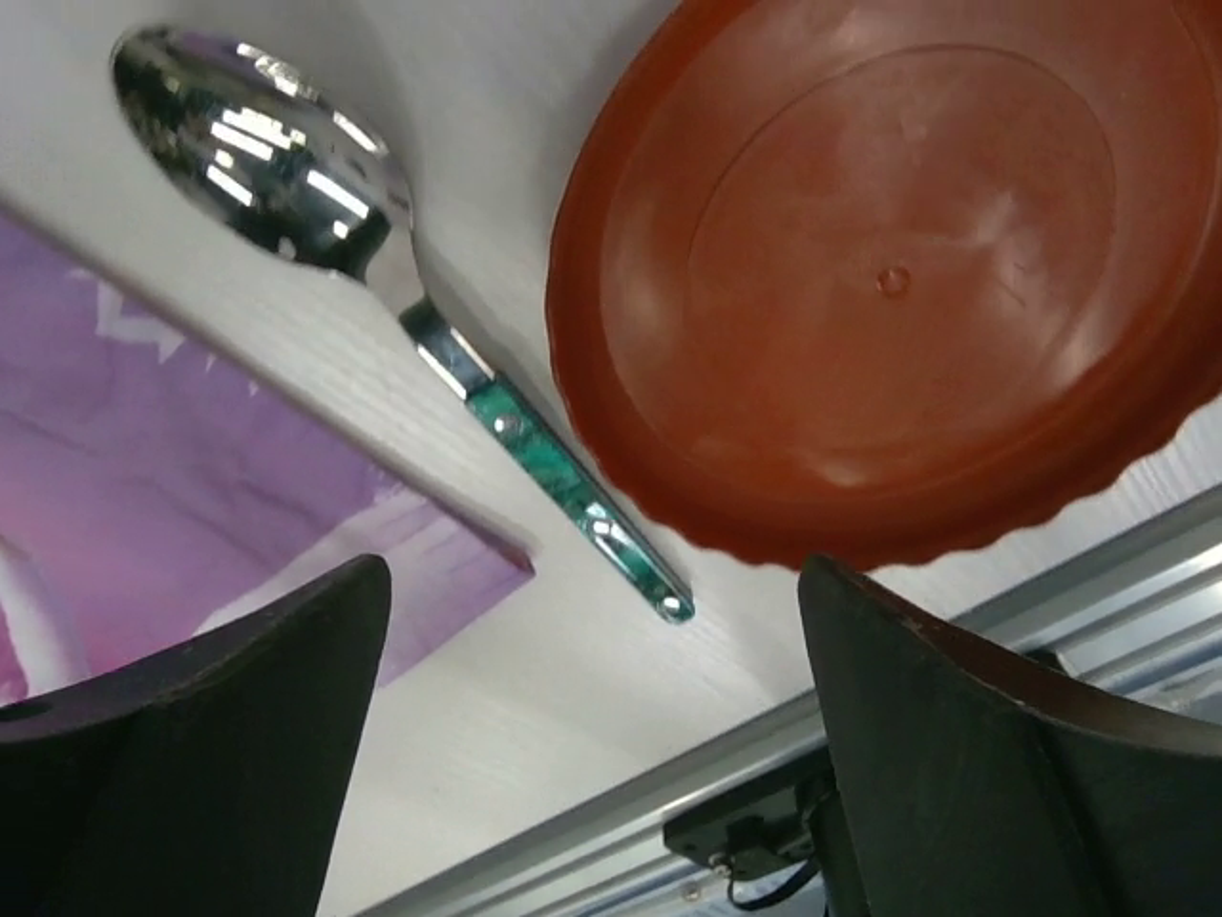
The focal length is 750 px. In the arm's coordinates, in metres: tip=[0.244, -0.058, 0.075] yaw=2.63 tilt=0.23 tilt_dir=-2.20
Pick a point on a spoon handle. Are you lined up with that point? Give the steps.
Spoon handle: pixel (493, 400)
Where the gripper would land: (589, 421)
Error right in the image ≈ -0.025 m
Error up in the image ≈ 0.001 m
Image right, in the arm's axes = (cos(yaw), sin(yaw)) = (cos(2.63), sin(2.63)) = (-0.872, 0.490)
Image up, in the arm's axes = (-sin(yaw), cos(yaw)) = (-0.490, -0.872)
Move = error right × image right + error up × image up = -0.025 × (-0.872, 0.490) + 0.001 × (-0.490, -0.872) = (0.021, -0.013) m
New position = tip + move = (0.244, -0.058) + (0.021, -0.013) = (0.265, -0.071) m
Length of the move = √(0.021² + (-0.013)²) = 0.025 m
Lined up (within 0.02 m)? 0.025 ≥ 0.02, so no
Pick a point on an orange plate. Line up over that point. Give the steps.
Orange plate: pixel (884, 287)
Where the gripper would land: (589, 421)
Error right in the image ≈ 0.074 m
Error up in the image ≈ 0.029 m
Image right, in the arm's axes = (cos(yaw), sin(yaw)) = (cos(2.63), sin(2.63)) = (-0.872, 0.490)
Image up, in the arm's axes = (-sin(yaw), cos(yaw)) = (-0.490, -0.872)
Move = error right × image right + error up × image up = 0.074 × (-0.872, 0.490) + 0.029 × (-0.490, -0.872) = (-0.079, 0.011) m
New position = tip + move = (0.244, -0.058) + (-0.079, 0.011) = (0.165, -0.047) m
Length of the move = √((-0.079)² + 0.011²) = 0.080 m
Lined up already (within 0.02 m)? 0.080 ≥ 0.02, so no
